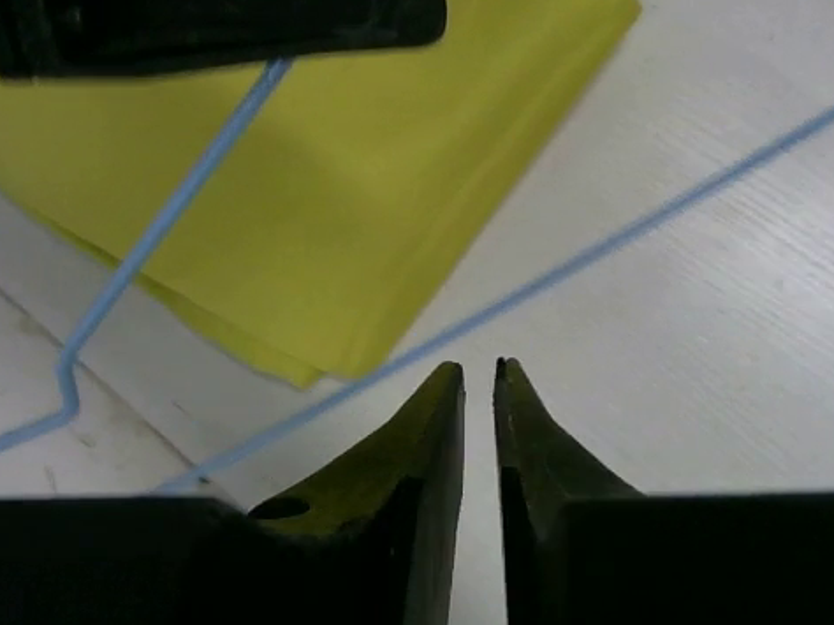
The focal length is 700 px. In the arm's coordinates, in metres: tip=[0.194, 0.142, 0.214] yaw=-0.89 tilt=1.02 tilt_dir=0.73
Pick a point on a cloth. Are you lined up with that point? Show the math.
Cloth: at (379, 161)
Where the gripper would land, going straight down: (533, 380)
Offset right in the image ≈ -0.069 m
Offset up in the image ≈ 0.102 m
Image right, in the arm's axes = (cos(yaw), sin(yaw)) = (cos(-0.89), sin(-0.89)) = (0.629, -0.777)
Image up, in the arm's axes = (-sin(yaw), cos(yaw)) = (0.777, 0.629)
Move = offset right · image right + offset up · image up = -0.069 · (0.629, -0.777) + 0.102 · (0.777, 0.629) = (0.036, 0.118) m
Target = tip + move = (0.194, 0.142) + (0.036, 0.118) = (0.230, 0.260) m
Distance to move = √(0.036² + 0.118²) = 0.123 m
Lined up (within 0.02 m)? 0.123 ≥ 0.02, so no
